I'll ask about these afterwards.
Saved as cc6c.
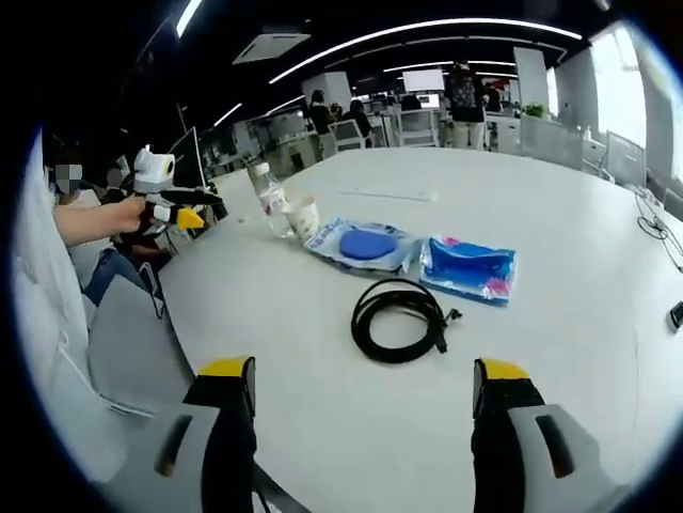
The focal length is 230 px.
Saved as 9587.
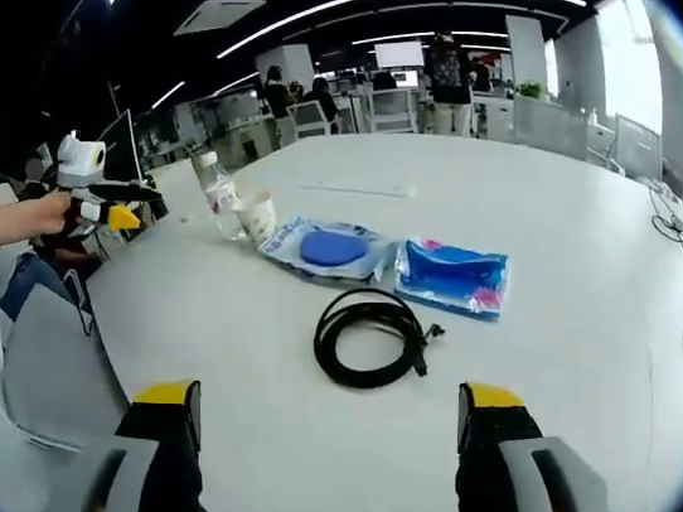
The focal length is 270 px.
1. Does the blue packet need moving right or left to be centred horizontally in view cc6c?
left
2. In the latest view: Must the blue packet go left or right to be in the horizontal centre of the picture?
left
